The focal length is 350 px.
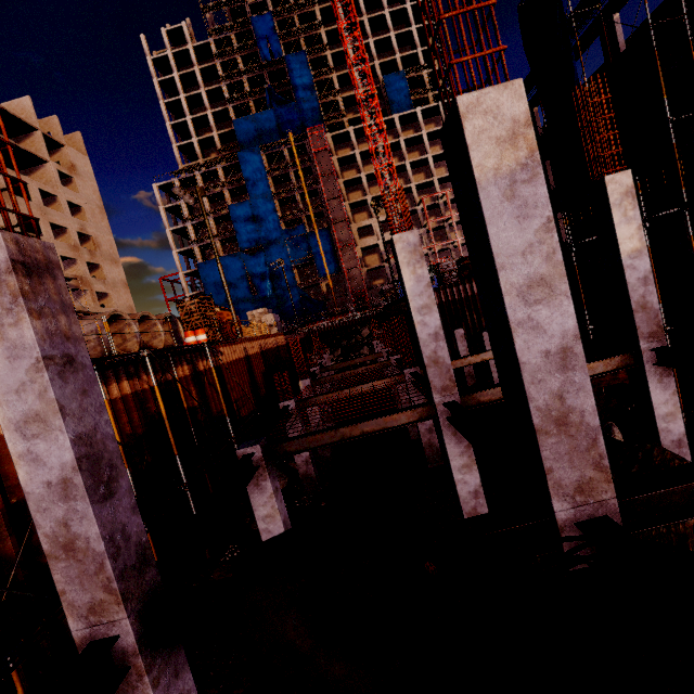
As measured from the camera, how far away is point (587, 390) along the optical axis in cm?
329

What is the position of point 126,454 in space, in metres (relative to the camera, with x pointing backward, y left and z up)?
(-10.20, 6.49, -3.17)

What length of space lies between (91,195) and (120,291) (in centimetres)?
1403

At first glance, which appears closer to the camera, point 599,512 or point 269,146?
point 599,512

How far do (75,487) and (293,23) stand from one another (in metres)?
82.6

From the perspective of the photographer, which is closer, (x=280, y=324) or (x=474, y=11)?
(x=474, y=11)

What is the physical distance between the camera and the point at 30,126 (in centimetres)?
4225

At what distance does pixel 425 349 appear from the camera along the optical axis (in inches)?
326

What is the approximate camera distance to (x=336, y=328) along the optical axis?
55.0 meters

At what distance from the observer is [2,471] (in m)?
6.96

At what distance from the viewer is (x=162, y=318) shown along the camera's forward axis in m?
15.2

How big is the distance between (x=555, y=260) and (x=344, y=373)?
51.9 ft

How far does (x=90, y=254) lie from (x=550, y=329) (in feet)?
188

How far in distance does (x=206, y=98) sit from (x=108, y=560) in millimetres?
80922

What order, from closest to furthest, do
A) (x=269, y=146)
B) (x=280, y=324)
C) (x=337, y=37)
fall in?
(x=280, y=324), (x=269, y=146), (x=337, y=37)

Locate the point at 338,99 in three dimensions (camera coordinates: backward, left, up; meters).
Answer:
(-63.72, 1.49, 45.50)

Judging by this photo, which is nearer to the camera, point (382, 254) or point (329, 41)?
point (382, 254)

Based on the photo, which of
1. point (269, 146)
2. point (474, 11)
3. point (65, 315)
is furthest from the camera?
point (269, 146)

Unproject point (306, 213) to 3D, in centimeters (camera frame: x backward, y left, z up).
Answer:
(-6538, 766, 2523)

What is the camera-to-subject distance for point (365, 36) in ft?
219

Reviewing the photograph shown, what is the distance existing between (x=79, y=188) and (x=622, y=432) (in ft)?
208

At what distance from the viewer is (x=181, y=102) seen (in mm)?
65688

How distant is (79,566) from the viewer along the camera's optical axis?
3488 mm
